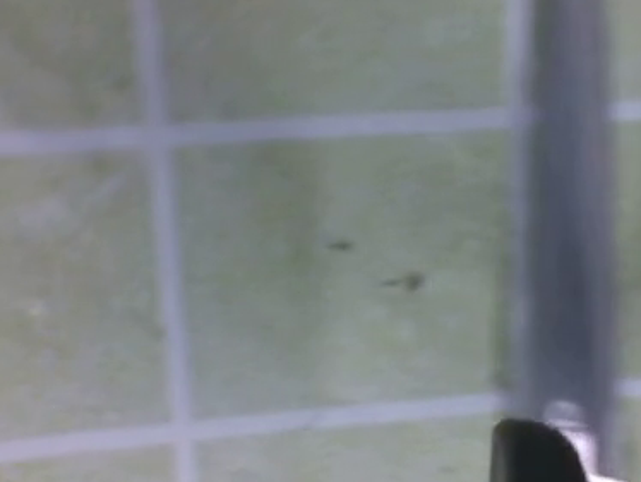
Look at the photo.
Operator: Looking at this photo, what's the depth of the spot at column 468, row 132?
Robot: 13.9 cm.
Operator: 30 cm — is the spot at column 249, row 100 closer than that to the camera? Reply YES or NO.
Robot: YES.
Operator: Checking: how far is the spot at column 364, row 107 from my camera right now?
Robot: 13.6 cm.
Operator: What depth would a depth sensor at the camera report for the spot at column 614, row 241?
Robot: 14.5 cm.
